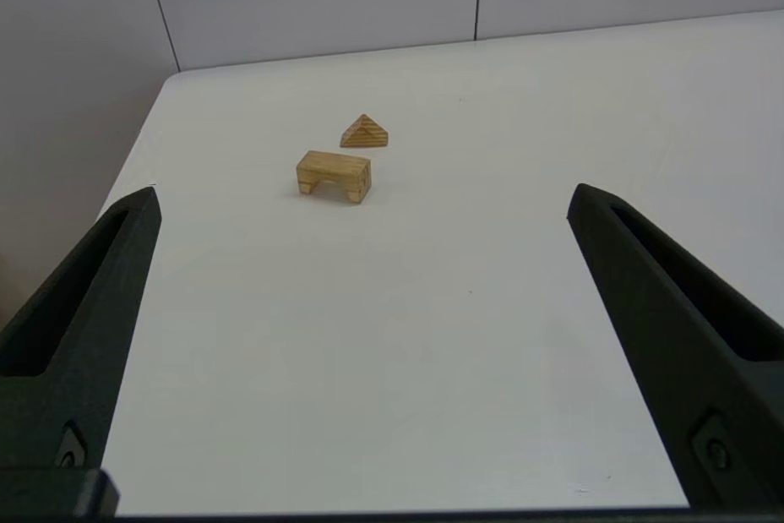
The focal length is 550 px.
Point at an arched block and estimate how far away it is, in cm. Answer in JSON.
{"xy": [334, 176], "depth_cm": 47.6}
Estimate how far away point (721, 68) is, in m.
0.596
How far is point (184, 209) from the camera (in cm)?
50.5
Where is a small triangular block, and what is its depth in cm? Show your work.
Pixel: (364, 133)
Opposite edges: (345, 131), (386, 131)
Size in the image = 386 - 345 = 41 px
Actual size ~ 4.2 cm
Depth = focal length * actual size / size in the image = 550 * 4.2 / 41 = 56.3 cm
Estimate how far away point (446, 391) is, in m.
0.343
